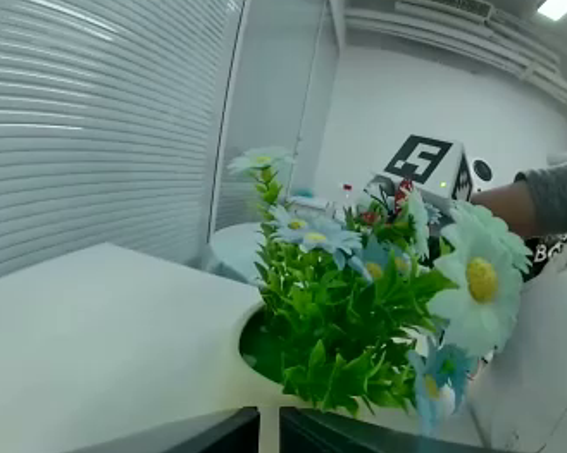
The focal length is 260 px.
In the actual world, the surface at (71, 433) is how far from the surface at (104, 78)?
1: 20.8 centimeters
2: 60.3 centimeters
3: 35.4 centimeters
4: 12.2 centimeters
2
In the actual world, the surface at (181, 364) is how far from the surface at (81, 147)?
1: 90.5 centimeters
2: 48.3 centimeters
2
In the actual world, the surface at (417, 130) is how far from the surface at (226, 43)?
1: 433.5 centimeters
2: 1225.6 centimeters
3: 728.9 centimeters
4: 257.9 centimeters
4
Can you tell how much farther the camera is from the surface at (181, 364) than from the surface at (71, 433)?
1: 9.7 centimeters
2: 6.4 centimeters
1
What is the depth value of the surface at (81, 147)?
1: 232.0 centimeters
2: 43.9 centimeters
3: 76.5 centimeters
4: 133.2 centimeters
2
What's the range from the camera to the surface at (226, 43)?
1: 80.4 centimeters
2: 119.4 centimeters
1
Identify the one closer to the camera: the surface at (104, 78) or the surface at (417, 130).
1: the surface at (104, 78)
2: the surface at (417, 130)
1
